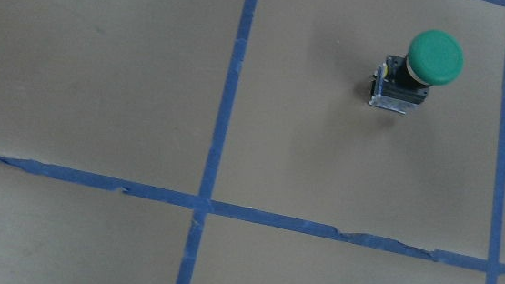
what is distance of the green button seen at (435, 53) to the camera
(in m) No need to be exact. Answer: around 0.28 m
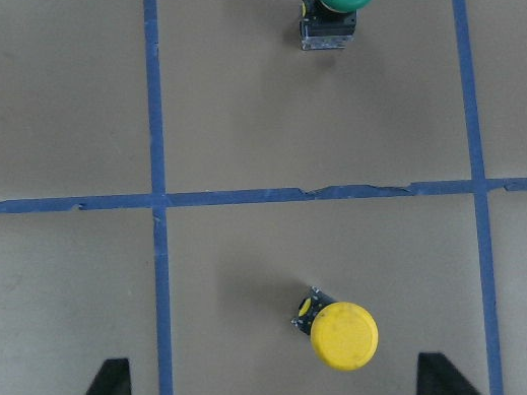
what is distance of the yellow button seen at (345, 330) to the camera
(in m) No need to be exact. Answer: around 0.25 m
